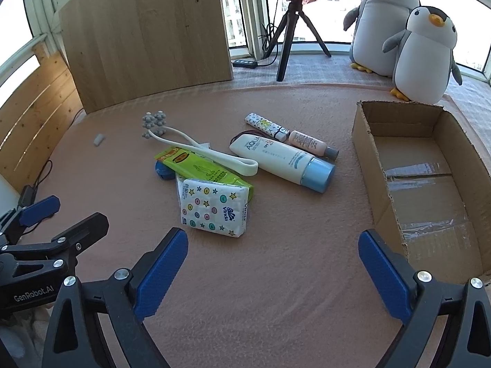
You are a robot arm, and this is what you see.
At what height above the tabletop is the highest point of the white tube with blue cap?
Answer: Around 3.0 cm.
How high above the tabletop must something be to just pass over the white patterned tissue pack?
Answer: Around 4.8 cm.
